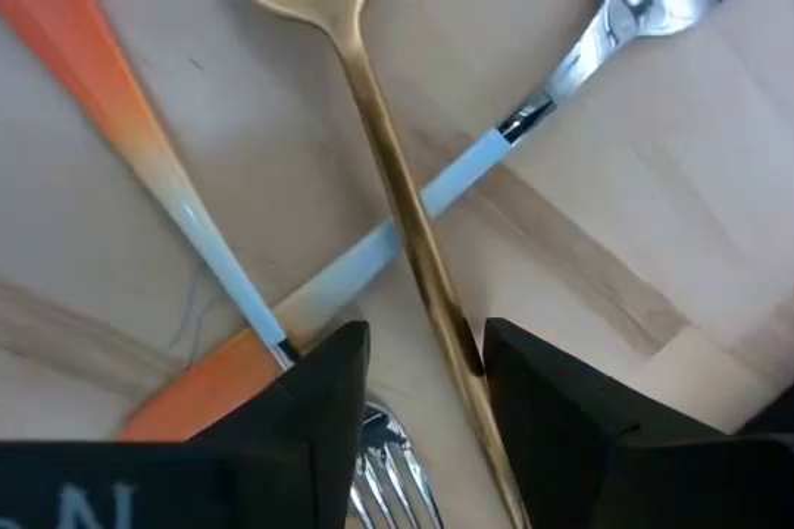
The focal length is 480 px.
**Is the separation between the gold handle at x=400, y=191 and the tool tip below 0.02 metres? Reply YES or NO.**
NO

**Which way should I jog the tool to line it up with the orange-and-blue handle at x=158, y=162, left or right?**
Left

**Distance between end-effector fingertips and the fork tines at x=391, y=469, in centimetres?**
Approximately 4 centimetres

